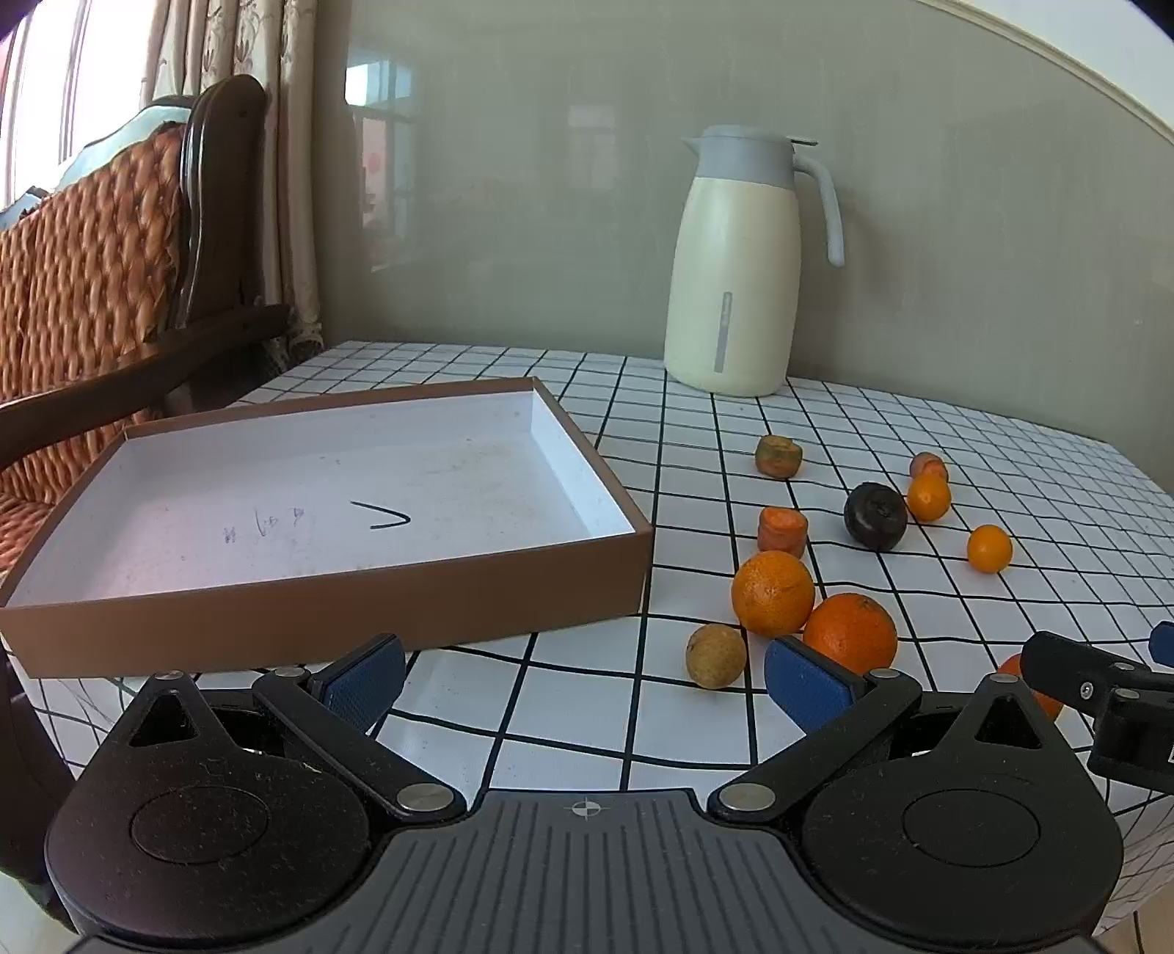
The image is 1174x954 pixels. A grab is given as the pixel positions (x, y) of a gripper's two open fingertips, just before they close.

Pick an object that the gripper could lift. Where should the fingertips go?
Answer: [[660, 654], [765, 683]]

